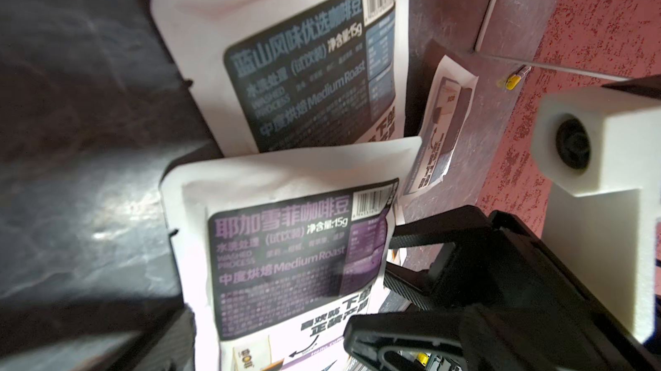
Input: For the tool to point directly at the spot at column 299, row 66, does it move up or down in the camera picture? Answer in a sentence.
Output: Going by the hand-eye camera, the hand must shift toward the spot at column 299, row 66 up.
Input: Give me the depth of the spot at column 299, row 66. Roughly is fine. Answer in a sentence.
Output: The spot at column 299, row 66 appears at a camera distance of 9 cm.
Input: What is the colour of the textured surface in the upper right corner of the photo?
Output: The textured surface is a pinkish red.
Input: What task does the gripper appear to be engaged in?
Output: The gripper appears to be picking up or placing a pouch of coffee beans on a dark surface.
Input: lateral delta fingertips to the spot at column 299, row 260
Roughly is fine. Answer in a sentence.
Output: The lateral shift required before the jaws line up with the spot at column 299, row 260 is 1 cm left.
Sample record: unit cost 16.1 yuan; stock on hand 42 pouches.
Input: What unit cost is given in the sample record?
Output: 16.1 yuan
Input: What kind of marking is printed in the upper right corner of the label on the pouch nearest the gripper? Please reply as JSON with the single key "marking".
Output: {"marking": "barcode"}
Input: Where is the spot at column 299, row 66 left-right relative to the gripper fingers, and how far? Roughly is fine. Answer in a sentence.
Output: Relative to the jaws, the side-to-side position of the spot at column 299, row 66 is 1 cm left.
